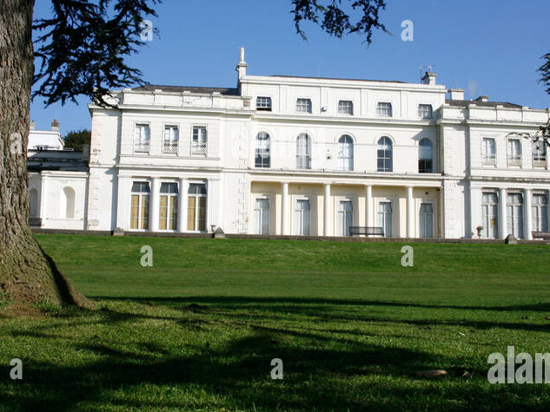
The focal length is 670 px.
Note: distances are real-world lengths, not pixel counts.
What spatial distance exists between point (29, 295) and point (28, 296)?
16 mm

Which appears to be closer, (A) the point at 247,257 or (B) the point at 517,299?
(B) the point at 517,299

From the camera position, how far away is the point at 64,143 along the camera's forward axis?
66.5 metres

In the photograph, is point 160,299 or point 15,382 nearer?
point 15,382

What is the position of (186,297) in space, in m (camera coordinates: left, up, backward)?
(1.53, -1.57, -11.67)

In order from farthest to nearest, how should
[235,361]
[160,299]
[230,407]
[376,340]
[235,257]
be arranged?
[235,257] > [160,299] > [376,340] > [235,361] > [230,407]

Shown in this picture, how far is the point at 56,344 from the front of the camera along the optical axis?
4.51 metres

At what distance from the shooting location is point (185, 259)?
25953 millimetres

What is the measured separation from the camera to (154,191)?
43.2 meters

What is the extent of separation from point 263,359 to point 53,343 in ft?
4.68

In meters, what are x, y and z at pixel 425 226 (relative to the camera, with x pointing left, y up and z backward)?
(-10.45, -1.44, -46.93)

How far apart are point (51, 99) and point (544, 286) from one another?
13.5 meters

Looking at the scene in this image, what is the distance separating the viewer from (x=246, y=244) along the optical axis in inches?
1217

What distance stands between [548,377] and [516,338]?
5.68 feet

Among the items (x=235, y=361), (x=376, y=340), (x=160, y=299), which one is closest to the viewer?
(x=235, y=361)

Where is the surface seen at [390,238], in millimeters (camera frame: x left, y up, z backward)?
(-6065, -1728, -35452)

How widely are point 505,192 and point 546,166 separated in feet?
11.3

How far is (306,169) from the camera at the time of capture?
45.3 metres

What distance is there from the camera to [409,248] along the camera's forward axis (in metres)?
30.5

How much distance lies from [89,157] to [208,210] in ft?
27.7

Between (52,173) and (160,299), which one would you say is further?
(52,173)

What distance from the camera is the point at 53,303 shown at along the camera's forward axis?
19.3ft

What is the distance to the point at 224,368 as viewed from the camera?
4.08m
